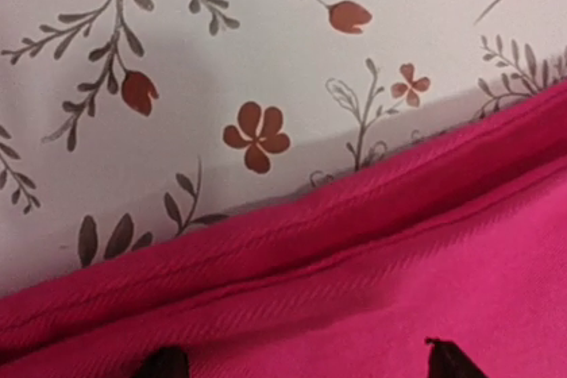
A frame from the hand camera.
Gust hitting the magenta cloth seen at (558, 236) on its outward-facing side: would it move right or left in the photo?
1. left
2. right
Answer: 1
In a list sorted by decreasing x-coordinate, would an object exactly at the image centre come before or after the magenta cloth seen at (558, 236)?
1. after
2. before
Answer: 1
